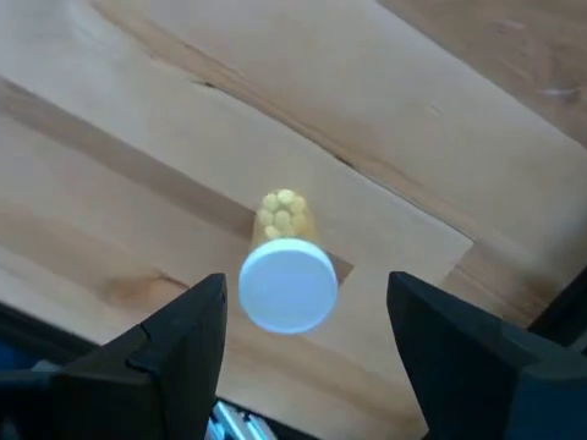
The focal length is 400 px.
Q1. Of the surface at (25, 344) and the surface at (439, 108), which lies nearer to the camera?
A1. the surface at (439, 108)

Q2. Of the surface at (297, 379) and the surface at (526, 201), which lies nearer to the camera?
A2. the surface at (526, 201)

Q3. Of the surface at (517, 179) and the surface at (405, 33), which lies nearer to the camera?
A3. the surface at (405, 33)

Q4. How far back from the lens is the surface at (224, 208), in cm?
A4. 16.7cm

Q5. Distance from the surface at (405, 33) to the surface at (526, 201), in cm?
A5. 8.8cm

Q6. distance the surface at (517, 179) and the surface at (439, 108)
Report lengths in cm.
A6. 4.7cm

